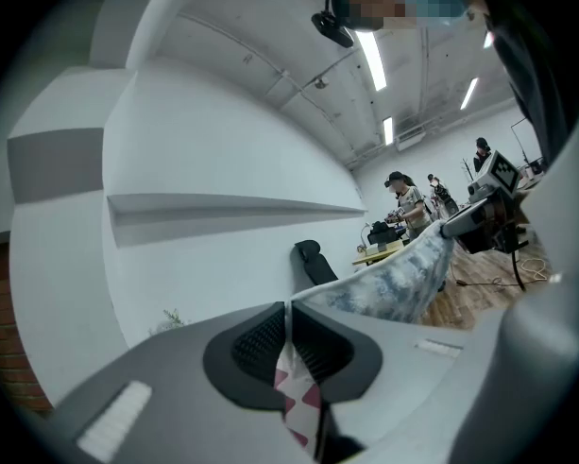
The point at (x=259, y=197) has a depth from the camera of 84 cm.
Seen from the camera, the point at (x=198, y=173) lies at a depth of 57 cm.
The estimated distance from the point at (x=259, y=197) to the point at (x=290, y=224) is 46 cm.
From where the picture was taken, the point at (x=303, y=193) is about 127 cm away.
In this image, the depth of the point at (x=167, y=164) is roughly 47 cm.
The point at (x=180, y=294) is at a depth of 49 cm.
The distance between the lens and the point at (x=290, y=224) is 124 cm.
